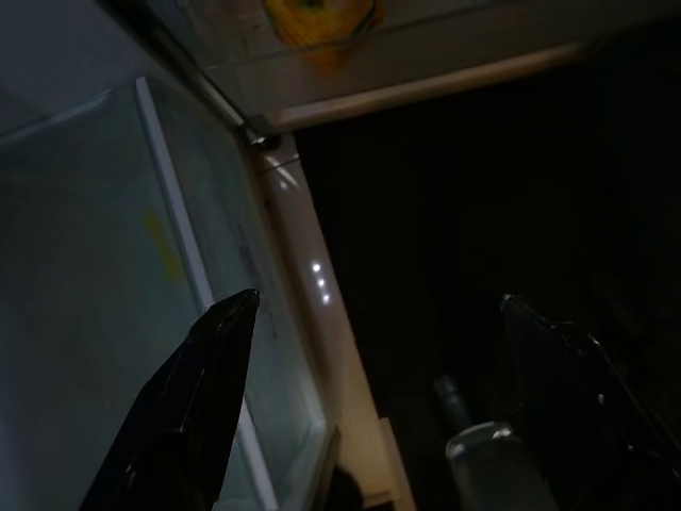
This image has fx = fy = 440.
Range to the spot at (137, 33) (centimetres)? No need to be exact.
It's 40 cm away.
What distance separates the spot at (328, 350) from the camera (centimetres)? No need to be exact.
74 cm, roughly.
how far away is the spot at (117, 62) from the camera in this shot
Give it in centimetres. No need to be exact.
Approximately 42 cm.
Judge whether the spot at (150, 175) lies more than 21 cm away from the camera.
yes
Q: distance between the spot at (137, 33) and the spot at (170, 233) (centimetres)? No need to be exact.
Somewhere around 21 cm.
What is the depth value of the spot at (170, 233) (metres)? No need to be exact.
It's roughly 0.51 m from the lens.
